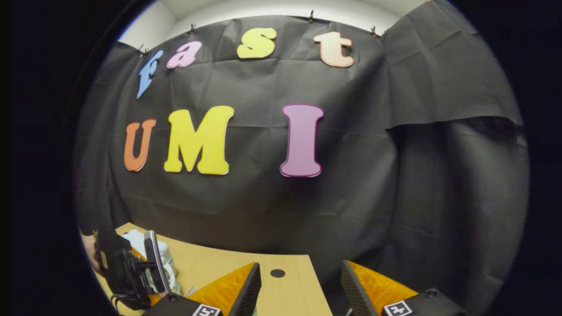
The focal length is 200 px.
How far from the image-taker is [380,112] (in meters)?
0.773

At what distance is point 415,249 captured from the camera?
1.814 feet

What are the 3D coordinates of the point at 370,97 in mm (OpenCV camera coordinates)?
(402, -330, 775)

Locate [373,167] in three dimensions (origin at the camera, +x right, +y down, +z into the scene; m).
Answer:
(0.386, 0.037, 0.729)

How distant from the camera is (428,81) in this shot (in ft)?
1.933

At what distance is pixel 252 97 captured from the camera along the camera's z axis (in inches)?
29.39

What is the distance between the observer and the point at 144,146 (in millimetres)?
763

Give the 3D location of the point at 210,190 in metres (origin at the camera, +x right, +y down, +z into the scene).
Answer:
(-0.280, 0.136, 0.710)

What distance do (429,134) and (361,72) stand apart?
449 mm

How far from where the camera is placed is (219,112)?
0.741 metres

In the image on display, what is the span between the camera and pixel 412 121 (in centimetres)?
67.1

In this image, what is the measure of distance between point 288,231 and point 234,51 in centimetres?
98.1

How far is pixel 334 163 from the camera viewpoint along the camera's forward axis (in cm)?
72.0

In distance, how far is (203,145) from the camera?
72.8 cm

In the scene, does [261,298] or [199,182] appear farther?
[199,182]

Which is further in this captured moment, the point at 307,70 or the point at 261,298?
the point at 307,70

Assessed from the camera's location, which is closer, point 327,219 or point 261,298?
point 261,298

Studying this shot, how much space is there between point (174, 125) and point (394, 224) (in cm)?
110.6

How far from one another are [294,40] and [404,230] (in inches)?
45.41

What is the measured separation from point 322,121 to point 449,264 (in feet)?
2.659

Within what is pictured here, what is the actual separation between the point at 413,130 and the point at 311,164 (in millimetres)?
503
